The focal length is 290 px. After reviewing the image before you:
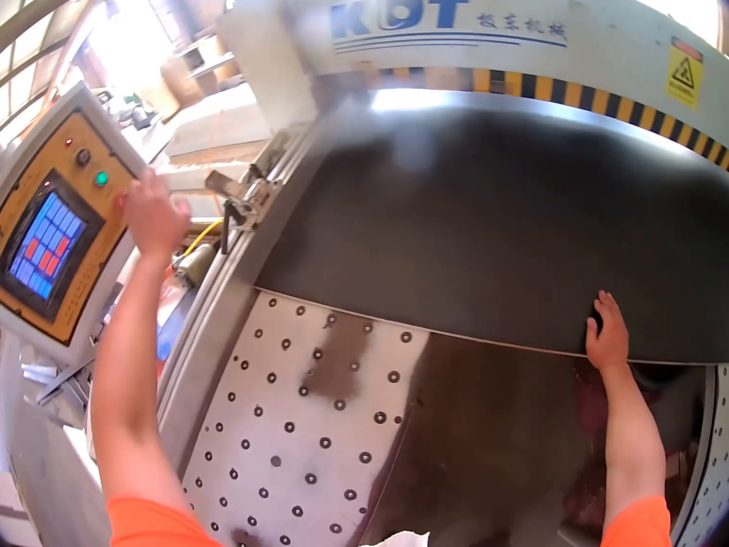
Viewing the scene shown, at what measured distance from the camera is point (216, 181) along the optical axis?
62.1 centimetres

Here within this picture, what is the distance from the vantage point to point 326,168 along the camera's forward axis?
80.7 centimetres

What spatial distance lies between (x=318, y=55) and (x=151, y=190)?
677mm

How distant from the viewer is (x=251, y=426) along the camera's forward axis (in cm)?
49.6

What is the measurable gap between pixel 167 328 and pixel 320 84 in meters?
0.883

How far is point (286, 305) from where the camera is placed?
0.624m

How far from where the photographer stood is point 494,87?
70.2 centimetres

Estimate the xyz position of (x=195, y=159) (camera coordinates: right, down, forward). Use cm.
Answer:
(-82.8, -55.6, 118.6)

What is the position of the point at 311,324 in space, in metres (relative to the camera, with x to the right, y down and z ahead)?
(-0.107, 0.105, 0.586)

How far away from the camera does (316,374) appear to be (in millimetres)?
530

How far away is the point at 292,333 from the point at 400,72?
2.677 ft

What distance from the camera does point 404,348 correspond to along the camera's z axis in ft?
1.703

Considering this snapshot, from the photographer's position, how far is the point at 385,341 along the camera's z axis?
533 millimetres

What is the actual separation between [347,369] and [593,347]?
463 mm

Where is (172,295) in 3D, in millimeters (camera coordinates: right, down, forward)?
(-589, 74, 763)

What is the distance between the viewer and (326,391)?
19.97 inches
